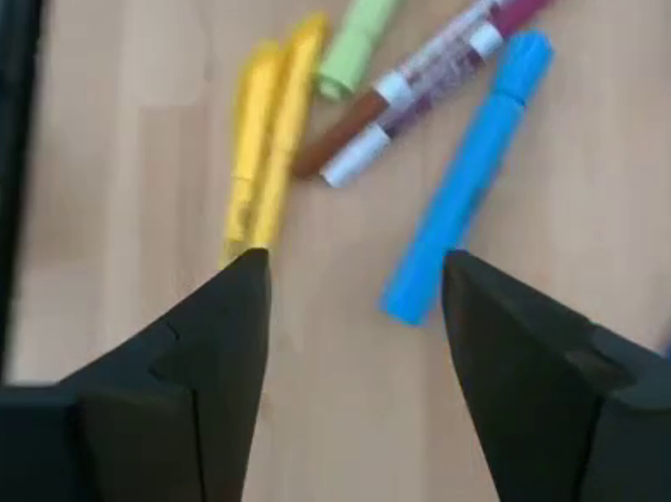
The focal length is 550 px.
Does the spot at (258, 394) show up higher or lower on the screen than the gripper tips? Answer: lower
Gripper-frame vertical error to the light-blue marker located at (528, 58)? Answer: 2.9 centimeters up
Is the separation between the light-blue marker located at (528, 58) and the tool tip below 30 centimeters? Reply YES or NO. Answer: YES
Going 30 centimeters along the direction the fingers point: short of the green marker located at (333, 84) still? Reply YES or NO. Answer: NO
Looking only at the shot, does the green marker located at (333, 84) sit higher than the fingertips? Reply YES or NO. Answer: YES
